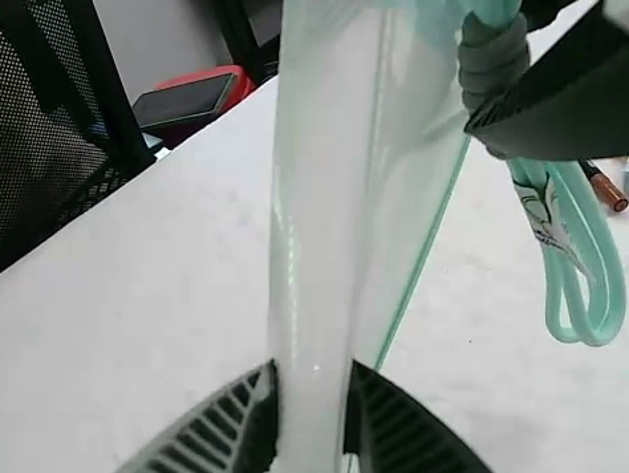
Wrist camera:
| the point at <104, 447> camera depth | 0.286 m |
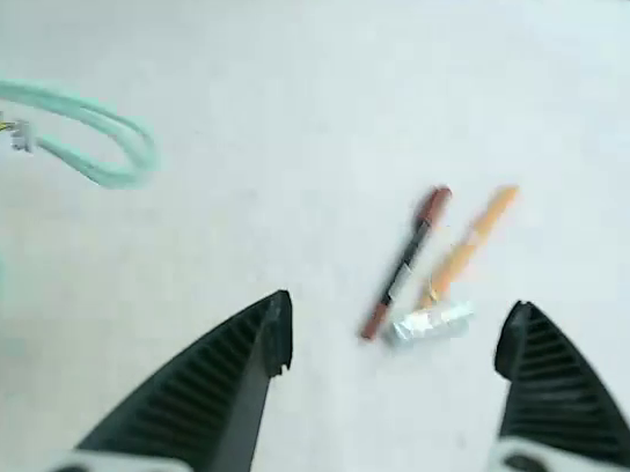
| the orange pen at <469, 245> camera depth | 0.396 m |
